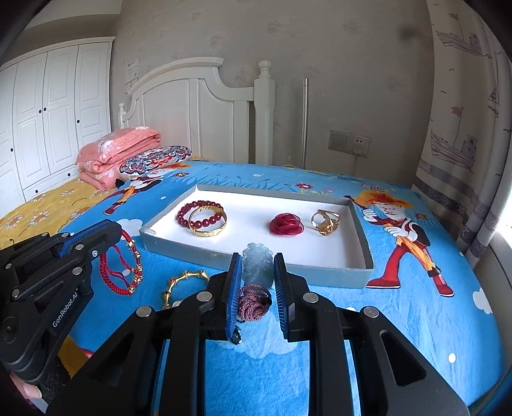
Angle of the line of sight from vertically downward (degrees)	61
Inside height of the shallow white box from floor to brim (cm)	3
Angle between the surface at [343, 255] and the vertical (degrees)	87
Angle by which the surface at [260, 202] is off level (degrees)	30
